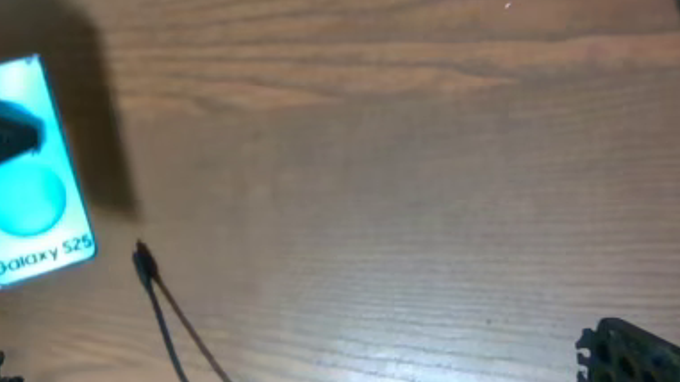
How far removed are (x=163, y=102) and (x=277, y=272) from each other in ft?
0.488

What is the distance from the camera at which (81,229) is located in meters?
0.369

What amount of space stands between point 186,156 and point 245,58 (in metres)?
0.080

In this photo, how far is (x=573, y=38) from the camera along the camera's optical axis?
31.8cm

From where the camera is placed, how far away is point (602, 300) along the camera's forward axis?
1.026 feet

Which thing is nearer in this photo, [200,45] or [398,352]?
[398,352]

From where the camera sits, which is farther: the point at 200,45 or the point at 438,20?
the point at 200,45

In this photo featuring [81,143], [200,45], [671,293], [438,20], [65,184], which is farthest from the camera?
[81,143]

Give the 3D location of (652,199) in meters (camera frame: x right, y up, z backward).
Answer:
(0.154, -0.004, -0.306)

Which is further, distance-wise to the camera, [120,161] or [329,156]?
[120,161]

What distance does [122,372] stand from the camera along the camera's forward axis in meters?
0.417

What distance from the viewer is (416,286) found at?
1.131 ft

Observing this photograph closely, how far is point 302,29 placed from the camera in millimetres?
371

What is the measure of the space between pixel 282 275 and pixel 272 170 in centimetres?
6.9

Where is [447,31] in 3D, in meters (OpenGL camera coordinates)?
(0.061, 0.092, -0.340)

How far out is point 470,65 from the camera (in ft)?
1.102

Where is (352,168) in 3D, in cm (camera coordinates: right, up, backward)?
(0.6, 1.4, -35.8)

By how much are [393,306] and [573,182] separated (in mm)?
120

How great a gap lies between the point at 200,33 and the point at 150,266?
0.171 meters

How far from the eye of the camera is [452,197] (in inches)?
13.33

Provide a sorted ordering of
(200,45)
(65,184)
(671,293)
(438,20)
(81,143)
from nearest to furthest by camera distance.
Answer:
1. (671,293)
2. (438,20)
3. (65,184)
4. (200,45)
5. (81,143)

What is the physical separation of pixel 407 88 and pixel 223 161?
13.2cm

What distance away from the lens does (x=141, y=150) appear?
413 millimetres
